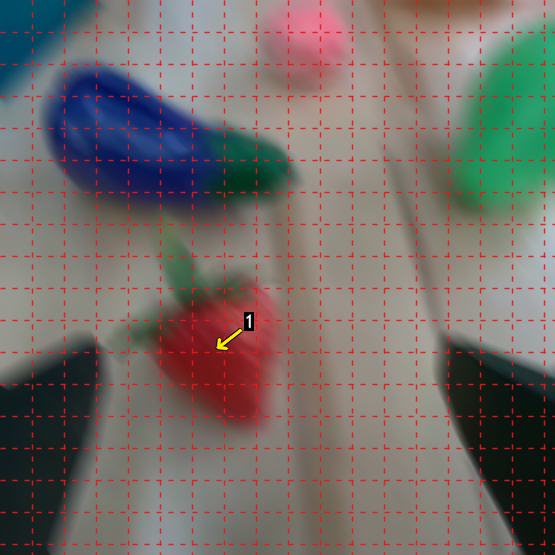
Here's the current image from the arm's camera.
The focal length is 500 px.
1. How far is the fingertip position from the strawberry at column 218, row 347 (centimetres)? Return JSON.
{"answer_cm": 1.6}
